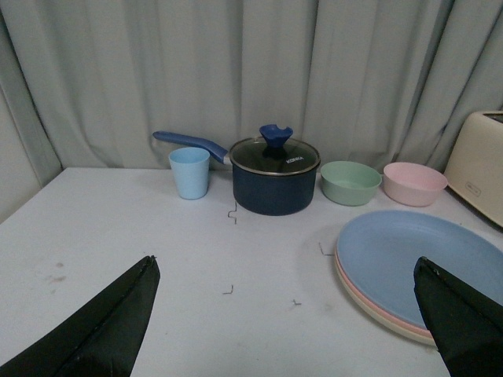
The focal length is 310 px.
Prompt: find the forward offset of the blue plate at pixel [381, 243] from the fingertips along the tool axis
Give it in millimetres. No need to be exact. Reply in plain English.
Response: Approx. 304 millimetres.

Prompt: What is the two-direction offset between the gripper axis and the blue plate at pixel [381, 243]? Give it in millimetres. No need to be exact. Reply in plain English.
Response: You'd move 194 millimetres to the right and 242 millimetres down.

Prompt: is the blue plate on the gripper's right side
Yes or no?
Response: Yes.

